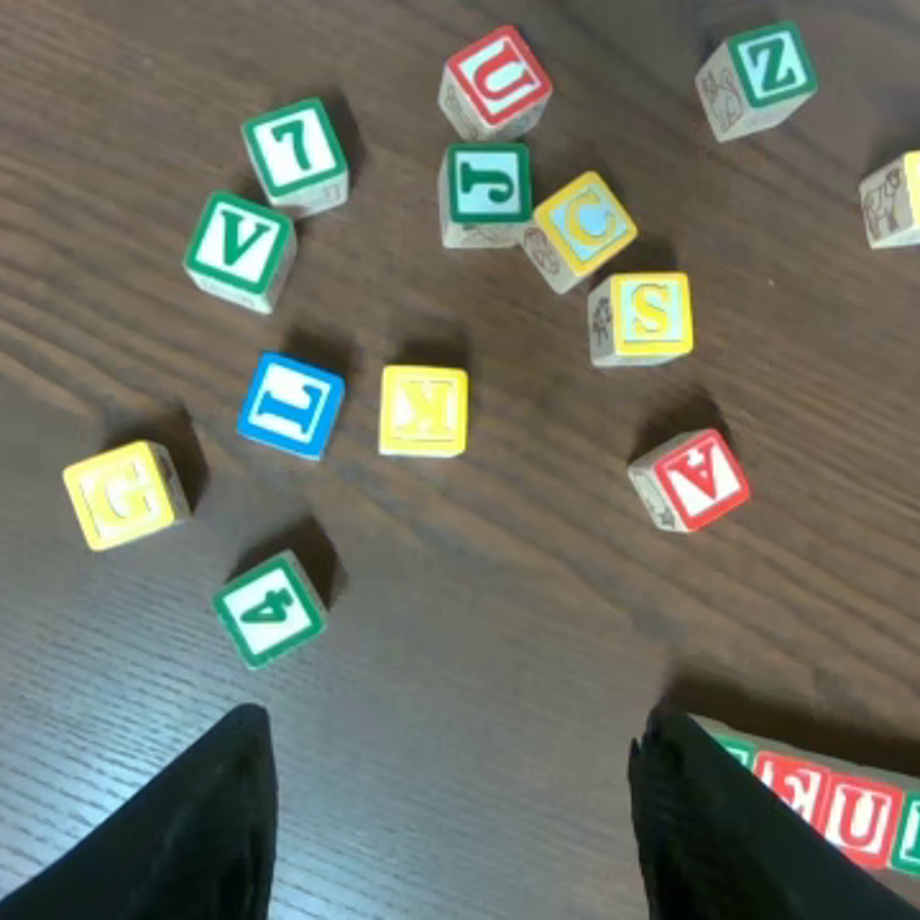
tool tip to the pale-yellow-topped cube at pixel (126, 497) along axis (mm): 176
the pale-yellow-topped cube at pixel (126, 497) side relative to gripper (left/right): left
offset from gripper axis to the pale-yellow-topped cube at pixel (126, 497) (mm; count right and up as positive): [-109, -63]
